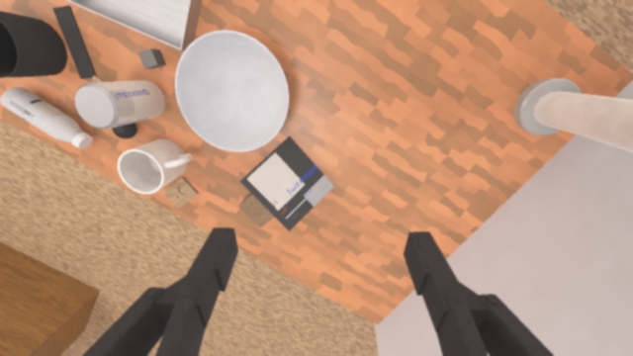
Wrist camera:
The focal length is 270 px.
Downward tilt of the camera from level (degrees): 68
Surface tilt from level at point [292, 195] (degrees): 29
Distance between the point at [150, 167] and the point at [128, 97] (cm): 17
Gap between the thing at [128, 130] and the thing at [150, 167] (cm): 3
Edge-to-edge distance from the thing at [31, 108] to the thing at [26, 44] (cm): 3
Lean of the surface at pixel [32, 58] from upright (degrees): 1
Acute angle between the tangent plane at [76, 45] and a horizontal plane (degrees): 0
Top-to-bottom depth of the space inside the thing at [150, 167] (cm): 8
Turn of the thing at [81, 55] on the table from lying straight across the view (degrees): 84
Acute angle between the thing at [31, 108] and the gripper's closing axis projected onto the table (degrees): 35
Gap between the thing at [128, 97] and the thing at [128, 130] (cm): 2
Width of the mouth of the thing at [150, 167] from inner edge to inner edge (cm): 8
